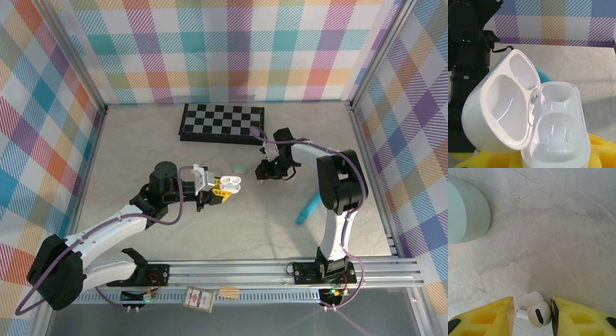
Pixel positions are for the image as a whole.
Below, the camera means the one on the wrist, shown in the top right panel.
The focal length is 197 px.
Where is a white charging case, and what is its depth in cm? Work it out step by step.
Location: (555, 144)
Edges: (478, 84), (588, 159)
Size in pixels = √((588 - 478)² + (159 - 84)²) = 133 px
Physical size ≈ 4.0 cm
Depth = focal length · physical size / size in pixels = 197 · 4.0 / 133 = 5.9 cm
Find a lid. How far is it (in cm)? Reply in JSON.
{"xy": [504, 111], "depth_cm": 6.2}
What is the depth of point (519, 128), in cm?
6.3
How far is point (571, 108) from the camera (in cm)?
8.0
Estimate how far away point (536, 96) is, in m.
0.085
